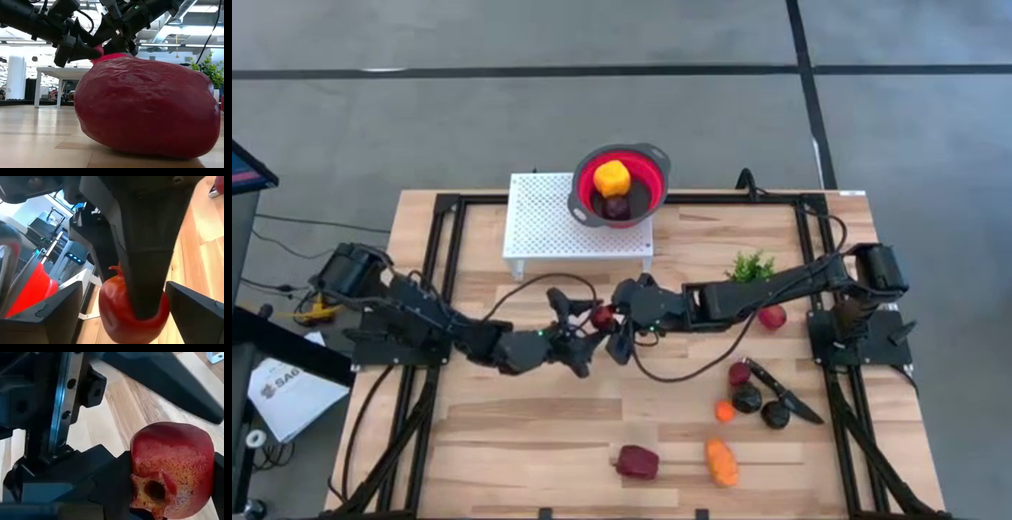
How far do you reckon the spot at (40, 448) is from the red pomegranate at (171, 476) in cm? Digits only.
8.8

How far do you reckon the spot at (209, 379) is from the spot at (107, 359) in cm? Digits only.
27.9

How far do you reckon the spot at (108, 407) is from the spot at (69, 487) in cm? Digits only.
24.6

